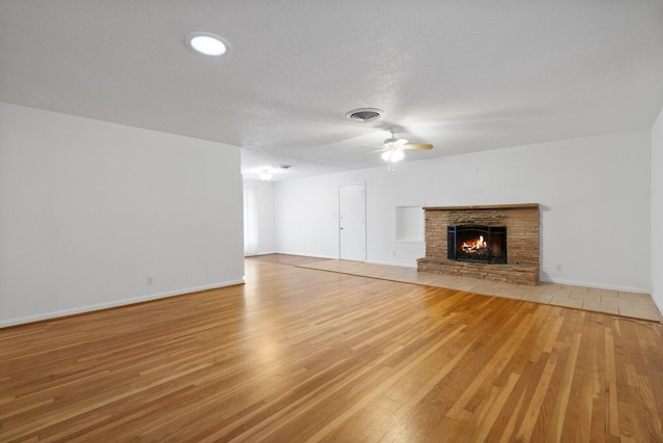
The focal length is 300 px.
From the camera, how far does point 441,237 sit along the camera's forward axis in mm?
6730

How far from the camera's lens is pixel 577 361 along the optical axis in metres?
2.56

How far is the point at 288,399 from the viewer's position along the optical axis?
6.68ft

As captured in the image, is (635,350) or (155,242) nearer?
(635,350)

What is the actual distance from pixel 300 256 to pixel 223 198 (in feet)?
15.7

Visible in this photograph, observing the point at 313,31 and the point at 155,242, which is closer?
the point at 313,31

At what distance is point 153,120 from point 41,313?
9.06ft

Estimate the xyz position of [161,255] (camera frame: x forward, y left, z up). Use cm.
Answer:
(471, 265, -53)

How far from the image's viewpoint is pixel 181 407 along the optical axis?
198 centimetres

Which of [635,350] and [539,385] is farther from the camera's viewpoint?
[635,350]

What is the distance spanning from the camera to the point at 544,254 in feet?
18.2

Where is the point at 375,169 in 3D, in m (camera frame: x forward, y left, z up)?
(7.97, -1.16, 1.36)

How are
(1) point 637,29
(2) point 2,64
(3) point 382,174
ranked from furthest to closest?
(3) point 382,174 → (2) point 2,64 → (1) point 637,29

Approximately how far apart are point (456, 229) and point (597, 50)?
442 cm

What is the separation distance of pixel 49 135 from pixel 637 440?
603cm

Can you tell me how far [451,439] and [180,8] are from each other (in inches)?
118

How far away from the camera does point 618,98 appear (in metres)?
3.39

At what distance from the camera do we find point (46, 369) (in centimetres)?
252

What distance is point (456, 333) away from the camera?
3.17 m

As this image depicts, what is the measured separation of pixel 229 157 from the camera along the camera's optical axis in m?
5.55

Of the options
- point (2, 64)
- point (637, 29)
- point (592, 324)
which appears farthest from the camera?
point (592, 324)

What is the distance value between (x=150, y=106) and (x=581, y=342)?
17.2ft

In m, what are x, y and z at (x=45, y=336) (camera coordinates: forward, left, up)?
(3.22, 3.04, -1.22)
